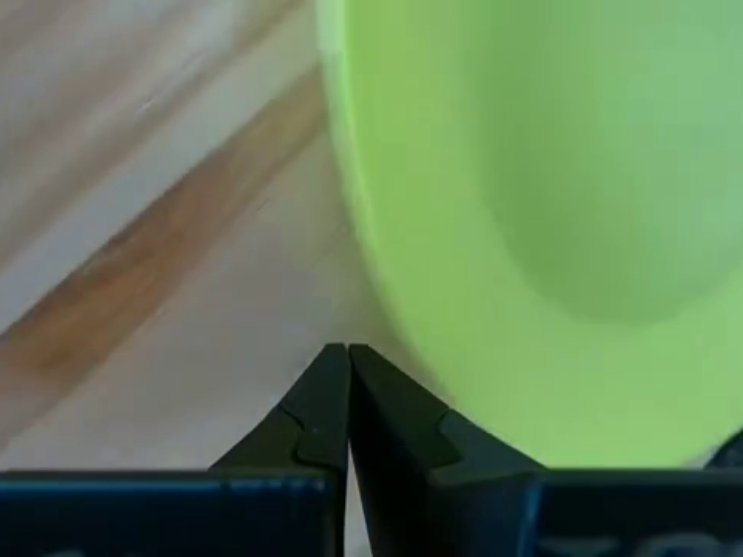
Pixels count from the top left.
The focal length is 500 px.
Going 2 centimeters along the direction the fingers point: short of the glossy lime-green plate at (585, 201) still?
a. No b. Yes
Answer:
b
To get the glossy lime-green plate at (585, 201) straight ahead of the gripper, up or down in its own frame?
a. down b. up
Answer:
b
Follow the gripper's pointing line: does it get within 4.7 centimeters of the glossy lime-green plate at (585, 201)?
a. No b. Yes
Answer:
a
